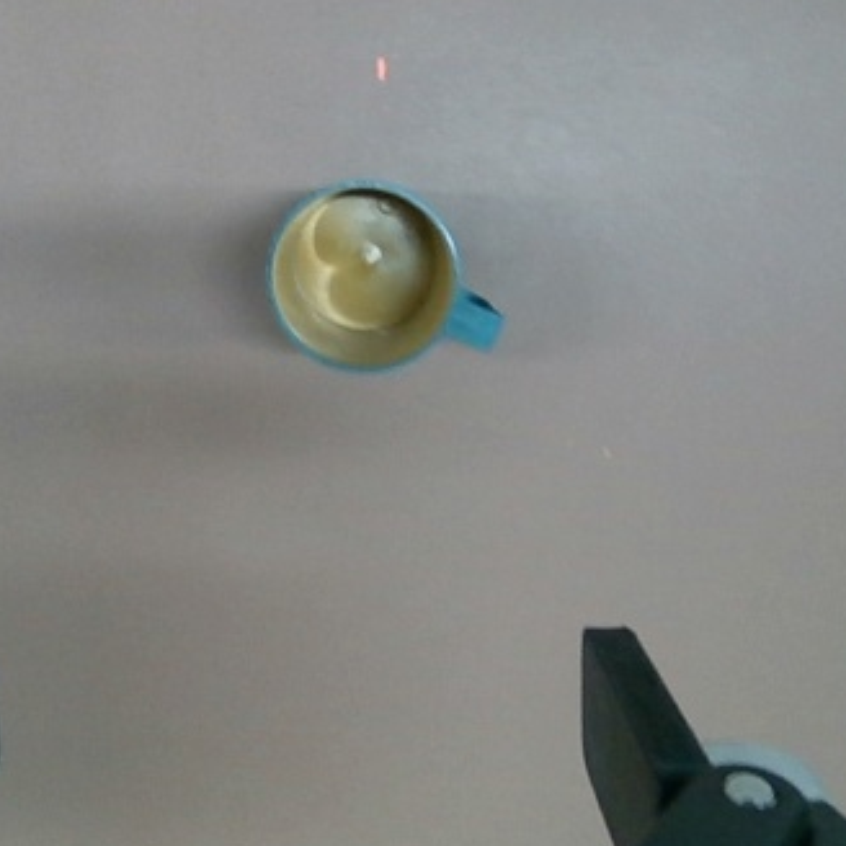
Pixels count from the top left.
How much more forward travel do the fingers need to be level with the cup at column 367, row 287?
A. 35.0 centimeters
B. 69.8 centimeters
A
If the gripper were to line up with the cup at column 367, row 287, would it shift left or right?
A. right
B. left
A
